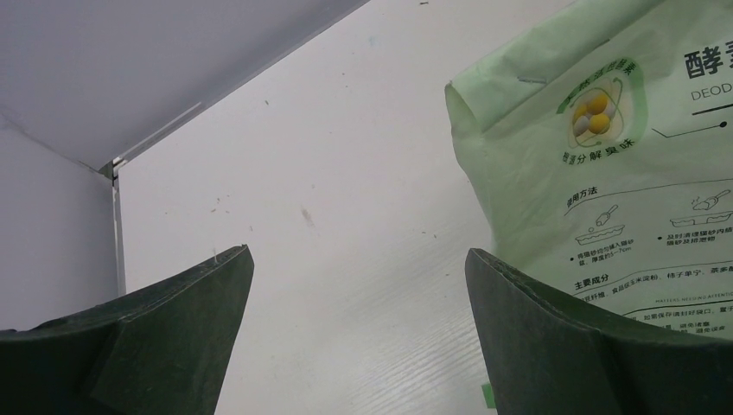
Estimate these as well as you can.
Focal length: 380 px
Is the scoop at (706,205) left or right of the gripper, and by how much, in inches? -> 6.4 in right
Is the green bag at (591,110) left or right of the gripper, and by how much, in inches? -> 4.0 in right
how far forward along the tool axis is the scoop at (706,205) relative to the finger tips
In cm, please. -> 3.2 cm
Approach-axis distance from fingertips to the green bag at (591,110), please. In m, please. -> 0.057 m
